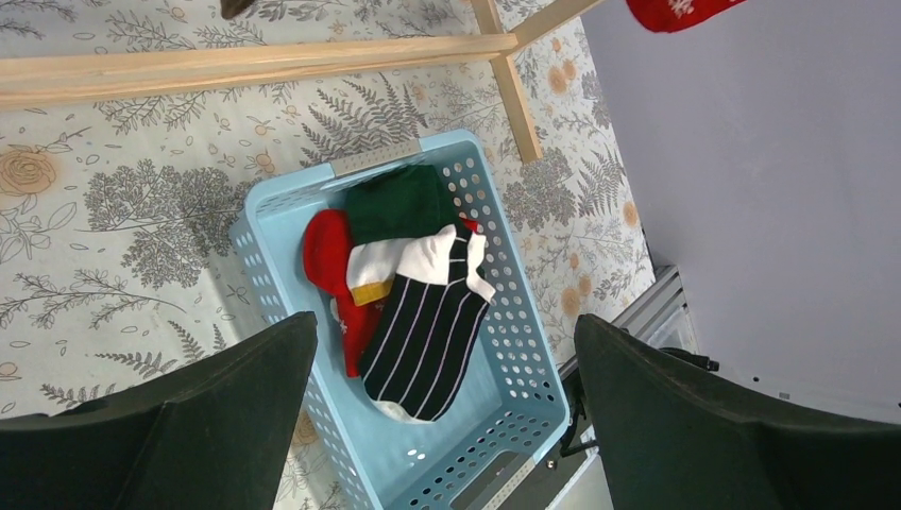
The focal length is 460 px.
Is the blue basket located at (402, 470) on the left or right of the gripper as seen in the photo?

left

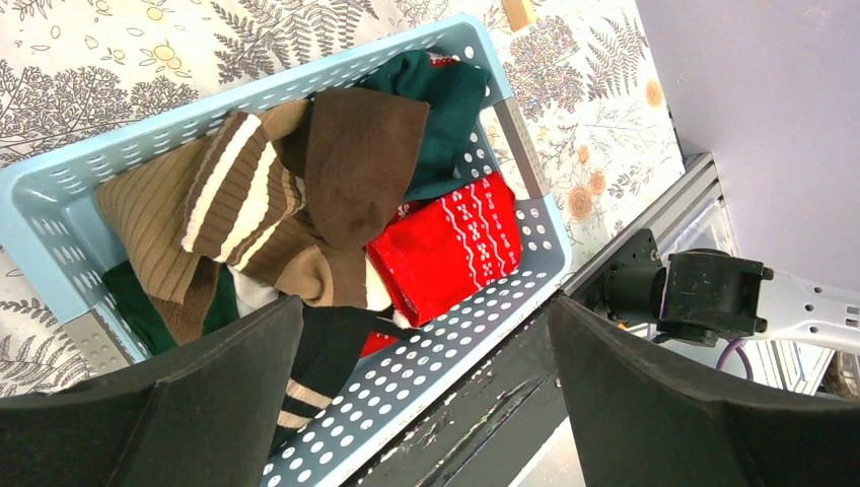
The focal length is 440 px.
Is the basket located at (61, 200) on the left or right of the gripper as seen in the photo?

left

